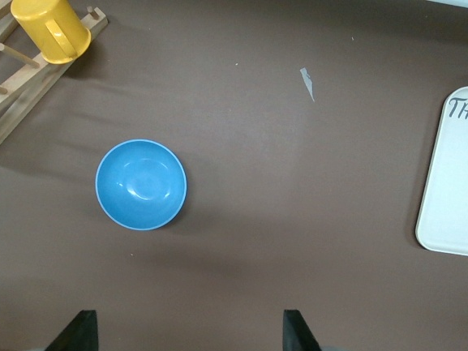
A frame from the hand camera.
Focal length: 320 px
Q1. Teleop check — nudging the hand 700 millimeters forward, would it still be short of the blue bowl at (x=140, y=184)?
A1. No.

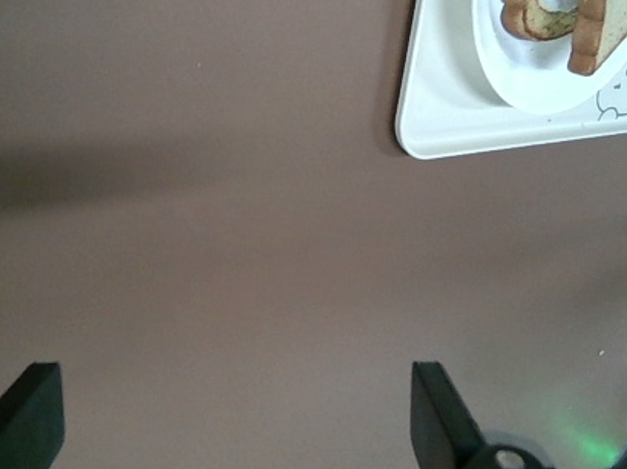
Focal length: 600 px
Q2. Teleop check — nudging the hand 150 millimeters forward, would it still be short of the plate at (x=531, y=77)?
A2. Yes.

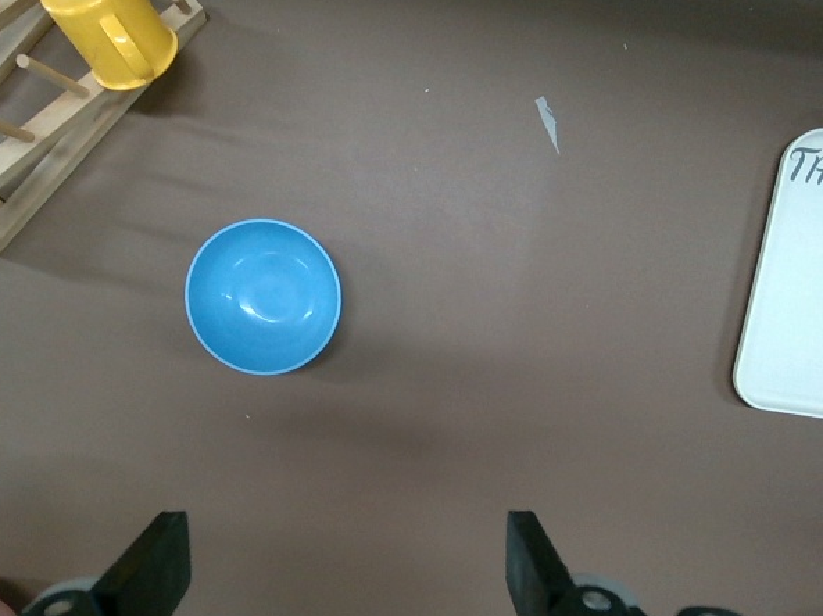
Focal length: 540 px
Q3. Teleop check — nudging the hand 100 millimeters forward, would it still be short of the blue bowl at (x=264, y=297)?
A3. Yes.

